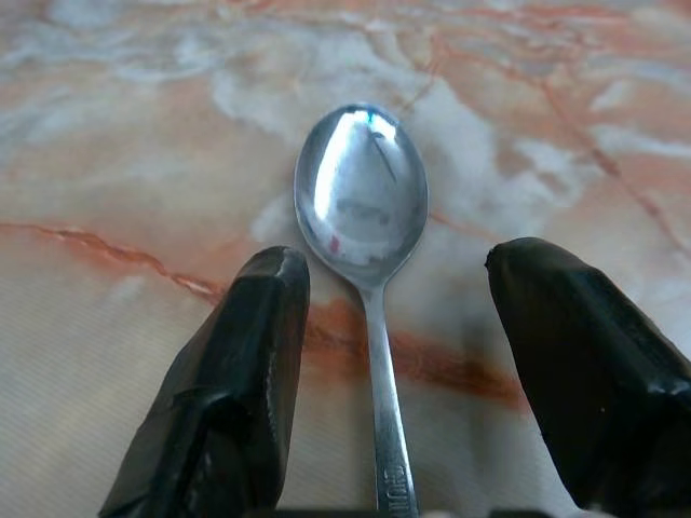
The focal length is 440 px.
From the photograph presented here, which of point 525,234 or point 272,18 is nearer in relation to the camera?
point 525,234

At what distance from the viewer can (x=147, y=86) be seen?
0.189m

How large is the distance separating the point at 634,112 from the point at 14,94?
25.7 cm

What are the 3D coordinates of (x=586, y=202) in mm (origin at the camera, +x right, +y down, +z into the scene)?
(76, -17, 138)

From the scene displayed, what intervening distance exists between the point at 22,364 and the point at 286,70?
0.472 feet

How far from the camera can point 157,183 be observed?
0.509 feet

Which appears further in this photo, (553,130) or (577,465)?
(553,130)

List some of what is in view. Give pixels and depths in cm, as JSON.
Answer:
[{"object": "spoon", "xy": [362, 205], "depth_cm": 12.7}]

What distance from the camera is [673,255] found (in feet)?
0.410

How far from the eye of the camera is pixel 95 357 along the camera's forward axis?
0.118 metres

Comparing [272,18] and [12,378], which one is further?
[272,18]

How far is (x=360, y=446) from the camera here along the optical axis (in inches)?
3.91

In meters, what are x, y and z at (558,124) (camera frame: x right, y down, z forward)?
(0.077, -0.048, 0.159)

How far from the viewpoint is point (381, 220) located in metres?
0.126

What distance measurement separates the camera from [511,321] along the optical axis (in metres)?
0.094

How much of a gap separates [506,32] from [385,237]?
130 millimetres

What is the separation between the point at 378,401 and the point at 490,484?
0.095ft

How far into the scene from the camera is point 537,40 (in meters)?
0.189
